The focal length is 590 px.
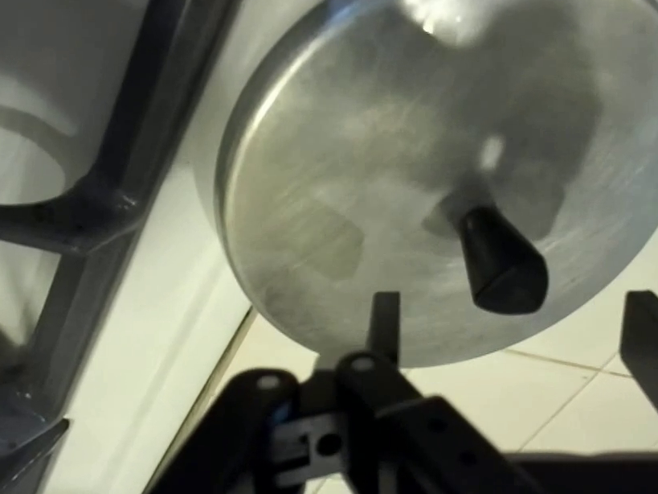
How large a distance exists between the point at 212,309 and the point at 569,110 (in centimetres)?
15.0

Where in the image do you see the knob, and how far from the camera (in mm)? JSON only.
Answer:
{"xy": [503, 266], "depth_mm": 160}

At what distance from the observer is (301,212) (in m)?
0.18

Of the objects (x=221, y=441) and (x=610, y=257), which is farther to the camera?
(x=610, y=257)

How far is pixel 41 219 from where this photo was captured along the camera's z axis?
17.9 centimetres

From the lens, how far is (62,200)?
189 millimetres

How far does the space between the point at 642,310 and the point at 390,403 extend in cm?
8.2

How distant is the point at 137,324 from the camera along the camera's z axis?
0.23 m

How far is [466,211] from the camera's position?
0.18 metres

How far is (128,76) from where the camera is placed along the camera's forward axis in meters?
0.18

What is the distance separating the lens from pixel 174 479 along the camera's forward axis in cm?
9.3

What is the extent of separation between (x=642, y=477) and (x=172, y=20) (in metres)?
0.15

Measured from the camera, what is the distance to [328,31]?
14.4cm

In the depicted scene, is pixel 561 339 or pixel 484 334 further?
pixel 561 339

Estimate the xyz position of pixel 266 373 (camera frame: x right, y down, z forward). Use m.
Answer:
(-0.012, 0.025, 0.118)

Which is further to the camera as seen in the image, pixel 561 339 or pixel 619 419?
pixel 619 419

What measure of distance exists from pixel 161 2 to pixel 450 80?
0.259 ft

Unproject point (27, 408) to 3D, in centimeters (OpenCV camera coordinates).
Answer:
(-11.2, 6.1, 23.9)
